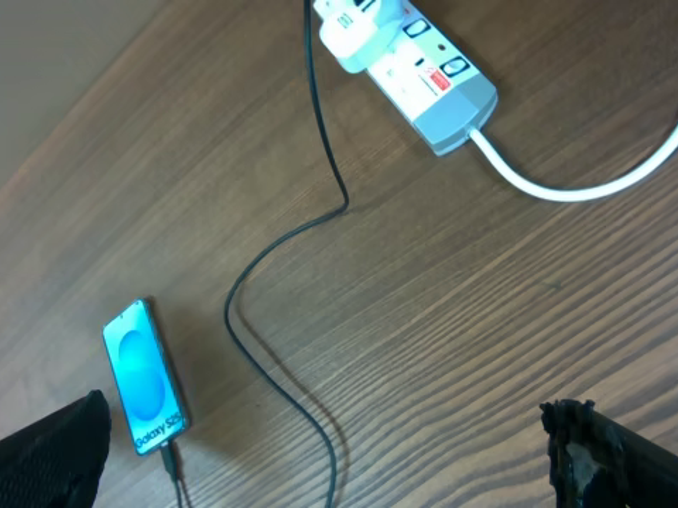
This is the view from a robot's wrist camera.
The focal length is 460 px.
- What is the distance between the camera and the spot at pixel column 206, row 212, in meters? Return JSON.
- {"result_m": 0.475}
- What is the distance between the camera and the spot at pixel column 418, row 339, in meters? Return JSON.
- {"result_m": 0.359}
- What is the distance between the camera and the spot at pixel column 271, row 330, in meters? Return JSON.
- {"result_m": 0.413}
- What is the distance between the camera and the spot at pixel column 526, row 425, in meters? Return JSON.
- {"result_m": 0.317}
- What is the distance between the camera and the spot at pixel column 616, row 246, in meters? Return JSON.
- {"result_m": 0.317}
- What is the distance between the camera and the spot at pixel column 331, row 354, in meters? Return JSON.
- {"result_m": 0.386}
